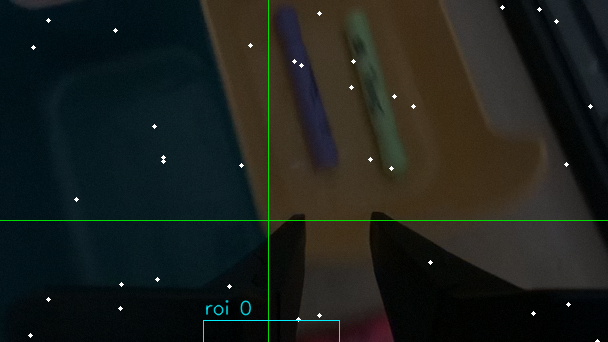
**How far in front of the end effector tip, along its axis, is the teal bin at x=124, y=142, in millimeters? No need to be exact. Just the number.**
111

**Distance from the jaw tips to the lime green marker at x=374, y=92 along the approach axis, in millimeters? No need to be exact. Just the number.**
129

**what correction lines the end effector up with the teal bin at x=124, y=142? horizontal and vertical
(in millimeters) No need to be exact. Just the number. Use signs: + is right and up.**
[-137, 1]

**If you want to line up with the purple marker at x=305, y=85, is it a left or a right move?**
left

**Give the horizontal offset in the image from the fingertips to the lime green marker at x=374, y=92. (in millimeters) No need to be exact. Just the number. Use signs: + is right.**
39

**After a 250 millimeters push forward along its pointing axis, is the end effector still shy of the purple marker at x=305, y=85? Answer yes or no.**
no

